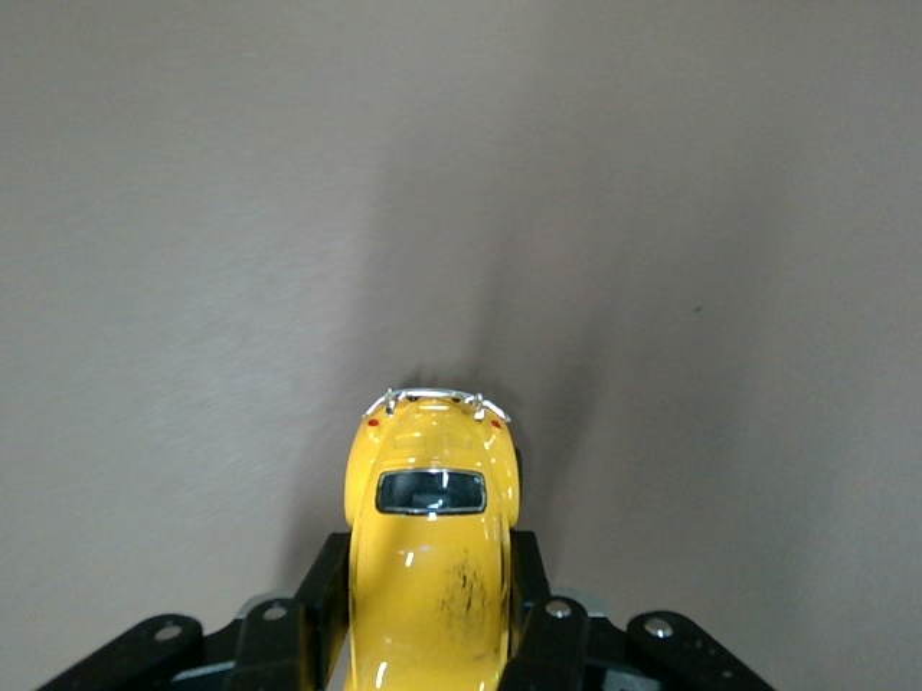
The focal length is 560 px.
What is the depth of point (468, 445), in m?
0.15
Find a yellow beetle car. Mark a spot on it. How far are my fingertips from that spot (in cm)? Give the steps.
Where the fingertips would meet: pixel (430, 562), depth ~ 16.4 cm
Yellow beetle car: pixel (430, 497), depth ~ 14.0 cm
Ahead = object depth - fingertip depth = 14.0 - 16.4 = -2.4 cm
Right of the fingertips ~ 0.1 cm
Down from the fingertips ~ -2.6 cm
Straight-line distance = sqrt(ahead**2 + right**2 + down**2) = sqrt((-2.4)**2 + 0.1**2 + (-2.6)**2) = 3.5 cm
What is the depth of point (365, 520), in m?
0.14
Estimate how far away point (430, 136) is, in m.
0.18
